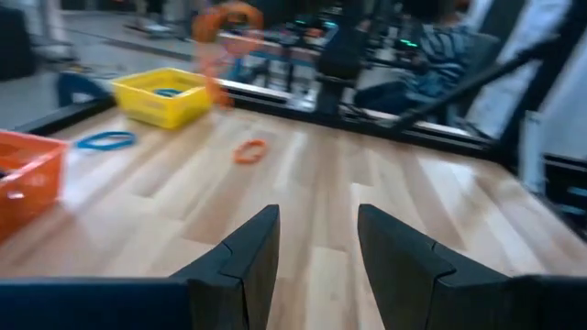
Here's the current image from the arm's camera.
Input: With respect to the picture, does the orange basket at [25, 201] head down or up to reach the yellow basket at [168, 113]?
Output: Up
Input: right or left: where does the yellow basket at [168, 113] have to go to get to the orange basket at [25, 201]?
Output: Left
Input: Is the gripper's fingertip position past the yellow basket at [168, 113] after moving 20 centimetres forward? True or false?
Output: False
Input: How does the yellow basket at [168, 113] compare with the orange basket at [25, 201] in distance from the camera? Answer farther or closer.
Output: Farther
